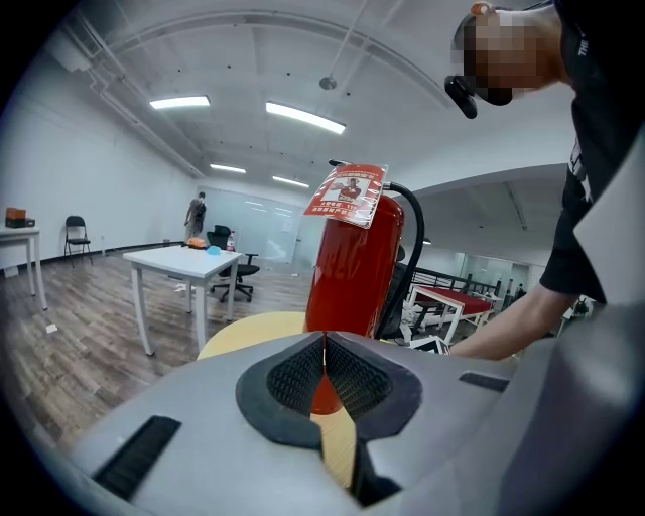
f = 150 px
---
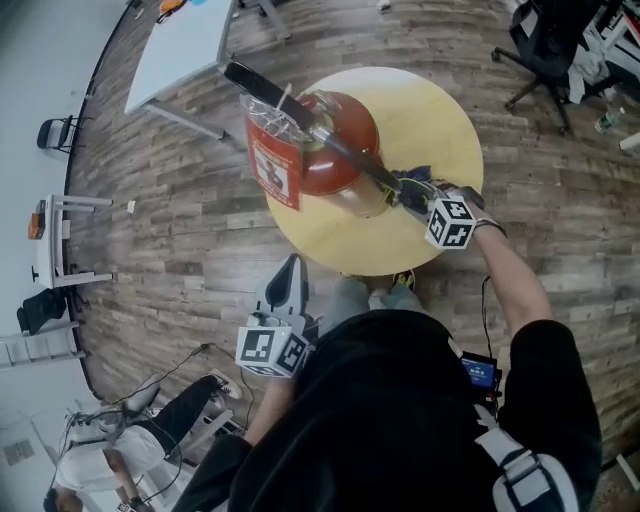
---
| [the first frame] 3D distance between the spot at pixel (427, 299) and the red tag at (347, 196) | 7.8 ft |
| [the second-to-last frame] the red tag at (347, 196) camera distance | 0.7 ft |
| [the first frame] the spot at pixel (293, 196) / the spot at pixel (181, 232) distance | 13.9 ft |
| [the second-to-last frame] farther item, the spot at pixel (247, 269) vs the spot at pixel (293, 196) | the spot at pixel (293, 196) |
